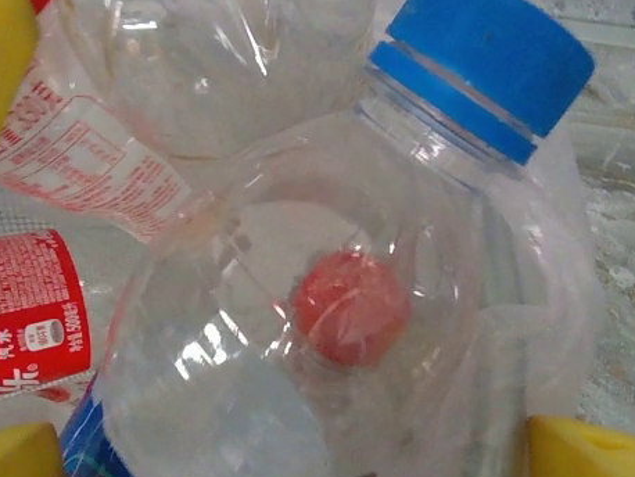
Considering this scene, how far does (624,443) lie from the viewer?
0.267 ft

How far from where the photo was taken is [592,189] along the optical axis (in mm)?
404

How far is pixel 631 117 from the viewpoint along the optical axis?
0.42m

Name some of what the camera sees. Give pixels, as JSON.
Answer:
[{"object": "blue-capped bottle", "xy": [255, 365]}]

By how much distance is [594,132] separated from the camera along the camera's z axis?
42.5 centimetres

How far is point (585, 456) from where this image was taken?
0.251 ft

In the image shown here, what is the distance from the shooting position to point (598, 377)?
34.4 centimetres

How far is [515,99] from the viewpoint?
0.09 m

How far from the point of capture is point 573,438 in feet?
0.27
